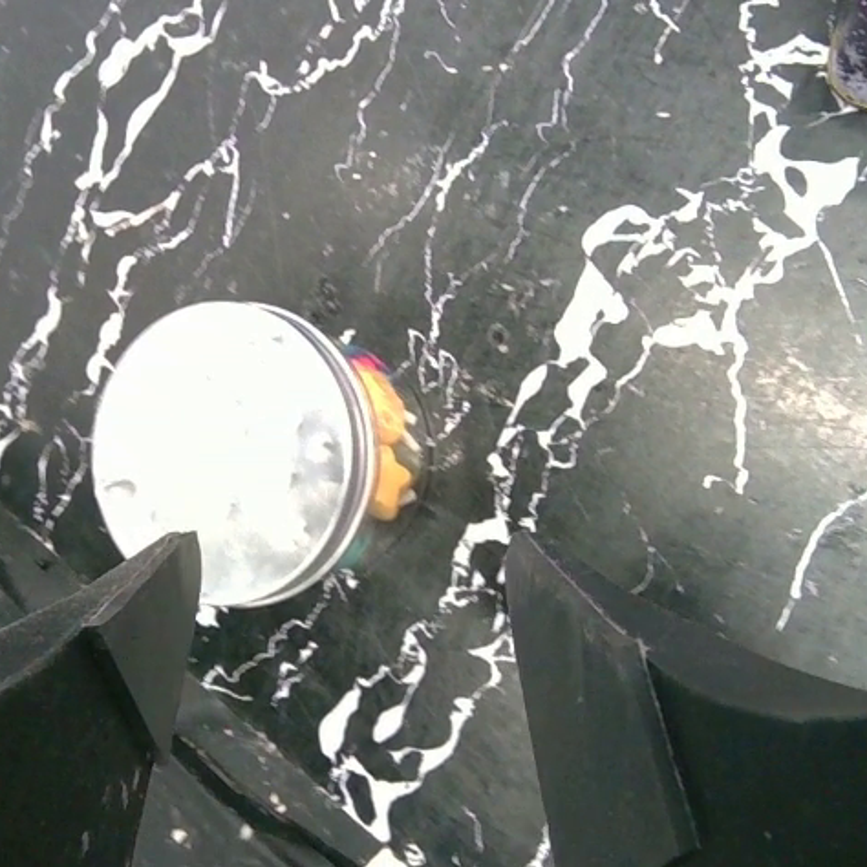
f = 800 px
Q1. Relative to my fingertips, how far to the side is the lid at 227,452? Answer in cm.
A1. left by 3.3 cm

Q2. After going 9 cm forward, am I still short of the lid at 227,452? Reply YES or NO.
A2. NO

